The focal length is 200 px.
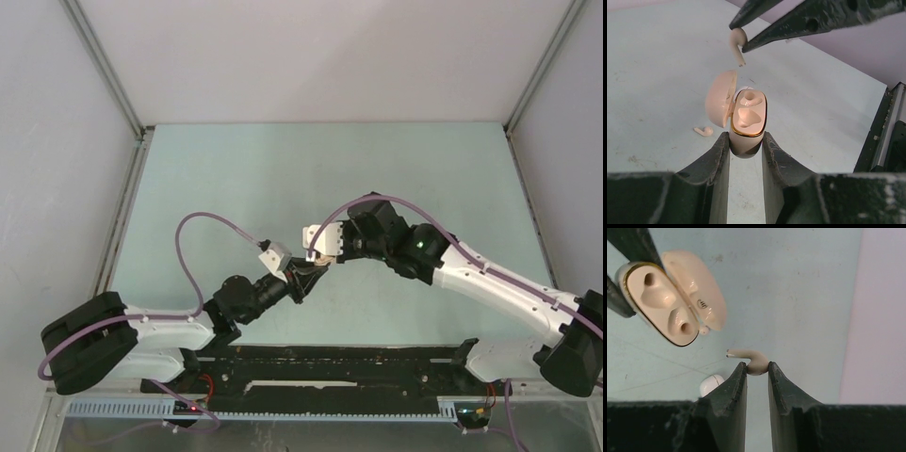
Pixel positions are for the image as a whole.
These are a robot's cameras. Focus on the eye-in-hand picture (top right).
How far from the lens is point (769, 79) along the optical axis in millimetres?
480

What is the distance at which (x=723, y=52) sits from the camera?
0.52m

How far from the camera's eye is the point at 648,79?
38.8 cm

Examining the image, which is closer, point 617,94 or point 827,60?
point 617,94

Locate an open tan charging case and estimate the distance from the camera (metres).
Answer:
(748, 119), 0.130 metres

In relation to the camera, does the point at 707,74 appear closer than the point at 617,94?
No

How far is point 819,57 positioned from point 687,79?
0.41 meters

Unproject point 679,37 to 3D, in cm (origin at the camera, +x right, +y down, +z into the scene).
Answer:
(-20.2, -19.4, 51.6)

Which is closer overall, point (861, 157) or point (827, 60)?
point (861, 157)

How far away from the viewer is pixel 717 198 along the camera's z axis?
0.07 meters

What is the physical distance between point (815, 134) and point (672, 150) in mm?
259

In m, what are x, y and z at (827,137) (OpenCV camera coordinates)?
(0.138, 0.050, 0.393)

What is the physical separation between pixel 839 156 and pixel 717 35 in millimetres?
447

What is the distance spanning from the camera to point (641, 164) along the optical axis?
27.2 cm

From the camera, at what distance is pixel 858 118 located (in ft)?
1.50

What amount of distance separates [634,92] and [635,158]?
14.0 centimetres

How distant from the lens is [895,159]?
1.237ft

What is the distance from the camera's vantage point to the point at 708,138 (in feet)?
1.07
